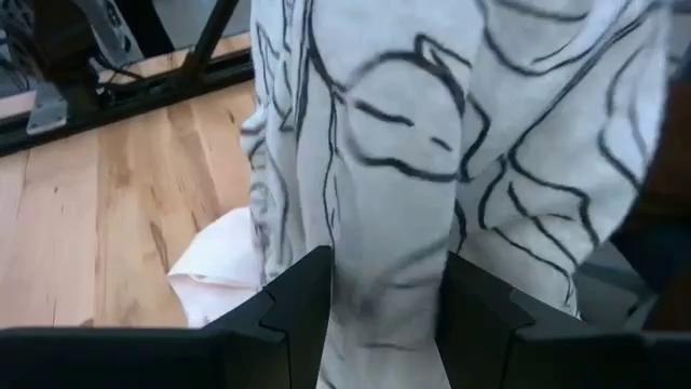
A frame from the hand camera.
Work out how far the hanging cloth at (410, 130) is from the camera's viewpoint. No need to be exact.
8 centimetres
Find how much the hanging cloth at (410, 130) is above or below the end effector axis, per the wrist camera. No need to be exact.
4 centimetres up
